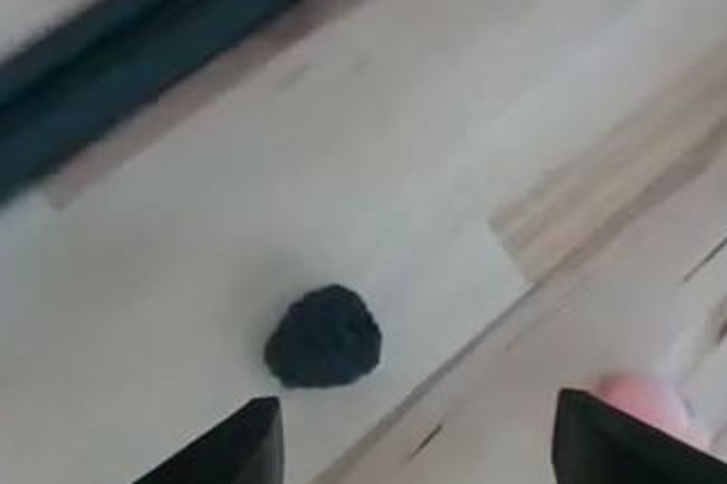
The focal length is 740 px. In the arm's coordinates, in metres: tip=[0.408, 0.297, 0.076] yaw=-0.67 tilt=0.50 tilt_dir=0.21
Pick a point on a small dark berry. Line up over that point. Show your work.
Small dark berry: at (322, 338)
Where the gripper would land: (301, 389)
Gap right in the picture ≈ 0.004 m
Gap up in the picture ≈ 0.011 m
Picture right, in the arm's axes = (cos(yaw), sin(yaw)) = (cos(-0.67), sin(-0.67)) = (0.784, -0.621)
Picture up, in the arm's axes = (-sin(yaw), cos(yaw)) = (0.621, 0.784)
Move = gap right × picture right + gap up × picture up = 0.004 × (0.784, -0.621) + 0.011 × (0.621, 0.784) = (0.010, 0.006) m
New position = tip + move = (0.408, 0.297) + (0.010, 0.006) = (0.418, 0.303) m
Length of the move = √(0.010² + 0.006²) = 0.012 m
Already lined up (within 0.02 m)? 0.012 < 0.02, so yes
